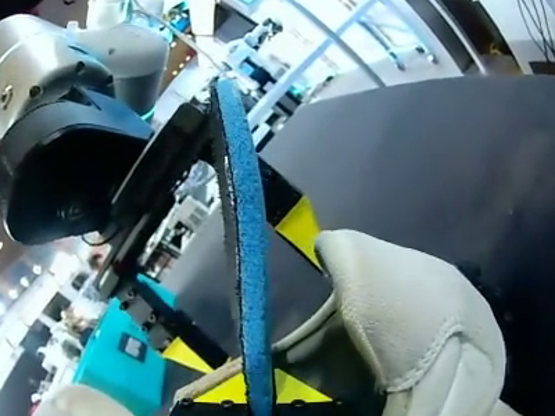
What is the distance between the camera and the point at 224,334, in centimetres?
Approximately 36.5 centimetres.
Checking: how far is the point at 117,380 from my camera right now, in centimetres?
Approximately 34.5 centimetres.
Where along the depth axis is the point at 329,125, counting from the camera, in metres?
Approximately 0.579 metres.
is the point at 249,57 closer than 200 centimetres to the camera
No.
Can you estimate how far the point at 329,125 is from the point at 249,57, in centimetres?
Approximately 270.2 centimetres.
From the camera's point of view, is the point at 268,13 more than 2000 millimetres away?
Yes.
